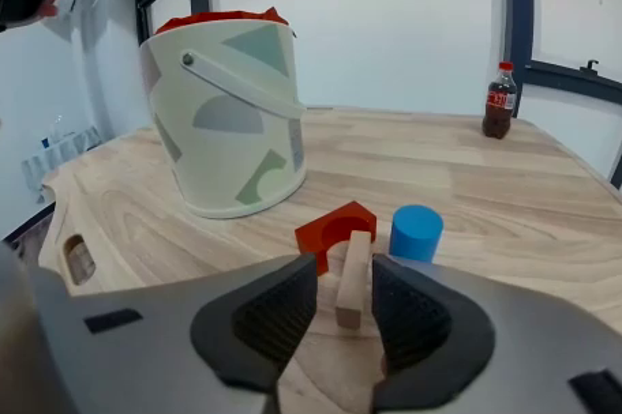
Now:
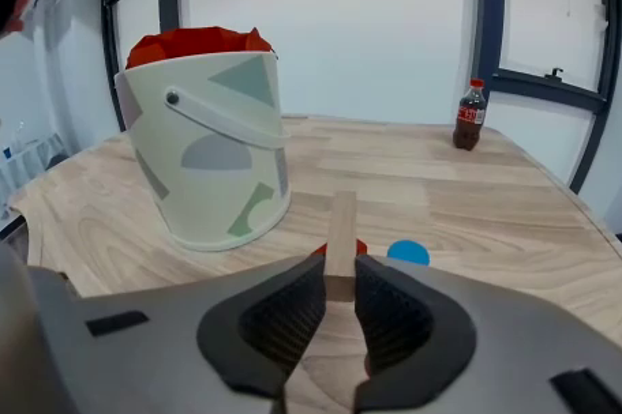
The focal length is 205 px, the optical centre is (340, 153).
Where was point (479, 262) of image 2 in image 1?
[506, 247]
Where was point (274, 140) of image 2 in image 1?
[288, 109]
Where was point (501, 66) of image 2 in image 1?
[533, 57]
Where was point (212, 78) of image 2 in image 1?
[226, 41]
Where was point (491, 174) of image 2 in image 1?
[522, 162]
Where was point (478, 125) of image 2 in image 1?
[508, 111]
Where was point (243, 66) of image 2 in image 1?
[257, 32]
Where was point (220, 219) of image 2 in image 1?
[229, 185]
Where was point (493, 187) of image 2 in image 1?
[524, 174]
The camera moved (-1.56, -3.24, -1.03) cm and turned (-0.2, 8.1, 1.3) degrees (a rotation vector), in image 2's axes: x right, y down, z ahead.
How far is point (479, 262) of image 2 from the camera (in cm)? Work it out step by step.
Same point in image 1: (506, 247)
Lens distortion: too large to triangulate
Estimated depth ≈ 18.0 cm
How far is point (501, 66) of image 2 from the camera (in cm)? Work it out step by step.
Same point in image 1: (533, 57)
Lens distortion: too large to triangulate
Estimated depth ≈ 78.3 cm
